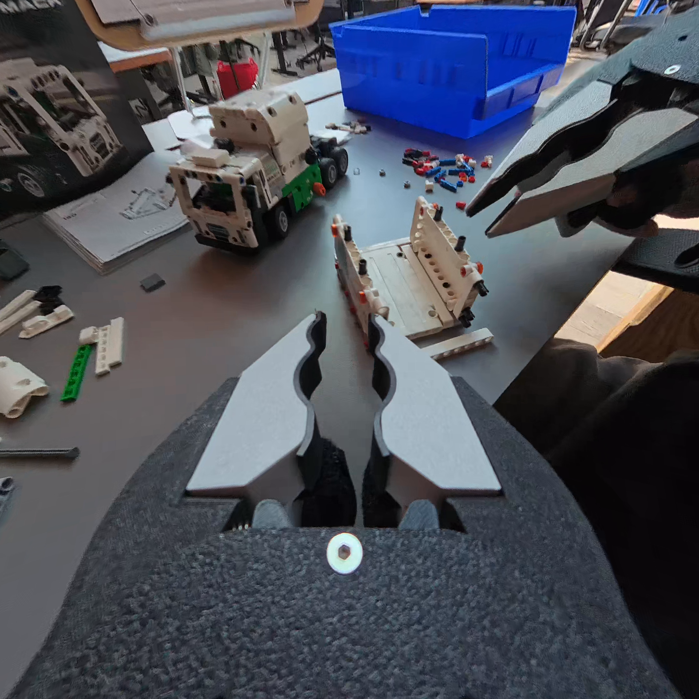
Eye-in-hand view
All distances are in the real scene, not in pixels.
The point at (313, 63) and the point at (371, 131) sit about 518.8 cm from each other.
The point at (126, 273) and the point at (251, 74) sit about 424.5 cm from each other.
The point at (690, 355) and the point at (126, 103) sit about 67.2 cm from each other.
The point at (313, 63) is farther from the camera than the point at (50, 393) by 389.3 cm.
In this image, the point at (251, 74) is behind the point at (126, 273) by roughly 293.6 cm.
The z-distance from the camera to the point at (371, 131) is 45.8 cm.
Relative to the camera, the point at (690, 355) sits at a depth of 25.5 cm.
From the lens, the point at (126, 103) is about 37.3 cm away.
